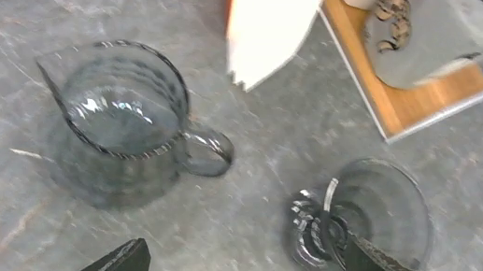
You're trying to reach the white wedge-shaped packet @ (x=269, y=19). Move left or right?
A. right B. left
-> A
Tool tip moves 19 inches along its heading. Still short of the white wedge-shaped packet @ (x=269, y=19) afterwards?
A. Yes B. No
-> B
